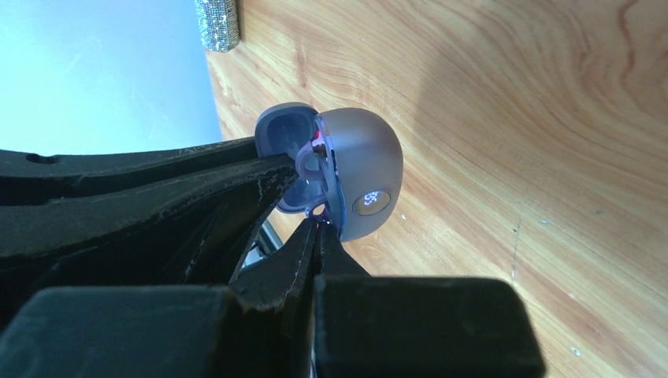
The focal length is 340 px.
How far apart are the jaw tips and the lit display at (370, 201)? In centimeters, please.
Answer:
3.2cm
